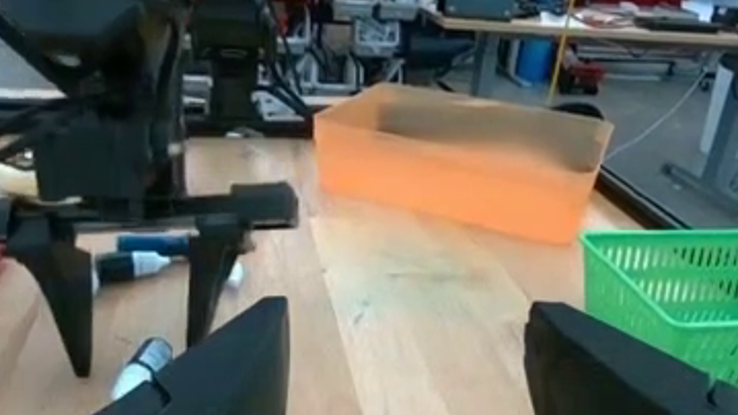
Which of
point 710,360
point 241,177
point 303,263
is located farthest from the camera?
point 241,177

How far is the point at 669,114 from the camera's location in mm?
4333

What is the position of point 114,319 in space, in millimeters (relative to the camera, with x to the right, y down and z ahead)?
(-160, 70, 410)

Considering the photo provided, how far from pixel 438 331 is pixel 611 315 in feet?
0.35

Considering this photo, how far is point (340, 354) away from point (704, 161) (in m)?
3.64

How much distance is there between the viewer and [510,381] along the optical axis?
390 mm

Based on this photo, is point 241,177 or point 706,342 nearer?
point 706,342

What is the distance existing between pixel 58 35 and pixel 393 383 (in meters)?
0.25

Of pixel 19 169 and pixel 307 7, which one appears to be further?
pixel 307 7

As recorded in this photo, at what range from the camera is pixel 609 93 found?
4.86 meters

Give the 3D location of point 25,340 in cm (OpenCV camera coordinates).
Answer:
(-20.2, 7.8, 38.1)

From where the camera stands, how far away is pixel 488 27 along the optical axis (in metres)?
2.27

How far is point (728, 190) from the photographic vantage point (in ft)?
10.54

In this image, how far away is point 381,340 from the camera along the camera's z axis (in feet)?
1.36

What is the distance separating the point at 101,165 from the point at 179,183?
0.07m

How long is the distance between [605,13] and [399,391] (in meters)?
2.65

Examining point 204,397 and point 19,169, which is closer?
point 204,397

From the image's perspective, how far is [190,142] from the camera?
72.1cm

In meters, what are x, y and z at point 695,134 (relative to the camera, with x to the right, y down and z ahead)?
(1.935, -0.432, 4.032)

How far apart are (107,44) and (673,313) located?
39.9 cm

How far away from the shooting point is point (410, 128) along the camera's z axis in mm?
790

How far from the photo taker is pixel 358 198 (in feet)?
2.04

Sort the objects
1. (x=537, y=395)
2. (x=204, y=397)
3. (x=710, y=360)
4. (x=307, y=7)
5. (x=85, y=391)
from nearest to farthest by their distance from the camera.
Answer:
(x=204, y=397)
(x=537, y=395)
(x=85, y=391)
(x=710, y=360)
(x=307, y=7)
